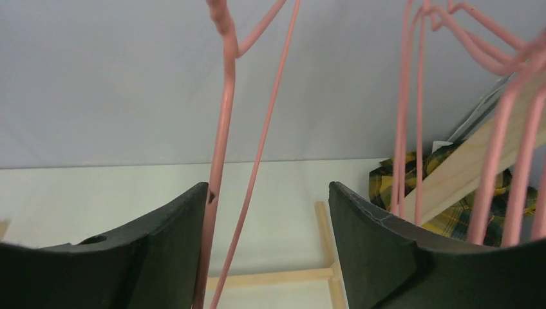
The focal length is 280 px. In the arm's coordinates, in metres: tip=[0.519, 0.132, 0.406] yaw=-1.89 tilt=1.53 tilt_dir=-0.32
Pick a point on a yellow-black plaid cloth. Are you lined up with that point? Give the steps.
Yellow-black plaid cloth: pixel (448, 224)
Spot straight below the gripper: (258, 306)
Offset right in the image ≈ 0.285 m
Offset up in the image ≈ 0.094 m
Image right, in the arm's axes = (cos(yaw), sin(yaw)) = (cos(-1.89), sin(-1.89)) = (-0.314, -0.949)
Image up, in the arm's axes = (-sin(yaw), cos(yaw)) = (0.949, -0.314)
Move = offset right * image right + offset up * image up = 0.285 * (-0.314, -0.949) + 0.094 * (0.949, -0.314) = (0.000, -0.300) m
Goal = tip + move = (0.519, 0.132) + (0.000, -0.300) = (0.519, -0.168) m
Distance to move = sqrt(0.000^2 + (-0.300)^2) = 0.300 m
Lined up (within 0.02 m)? 0.300 >= 0.02, so no
